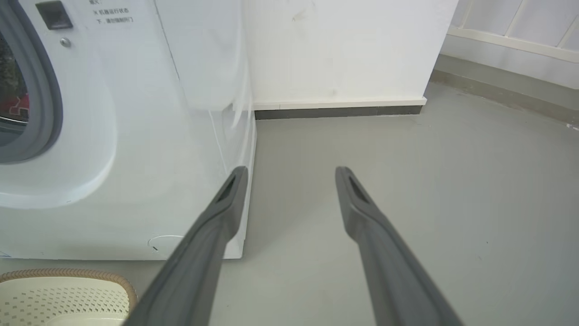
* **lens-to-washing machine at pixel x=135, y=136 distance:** 25.5 centimeters.
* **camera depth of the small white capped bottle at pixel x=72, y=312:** Not in this picture.
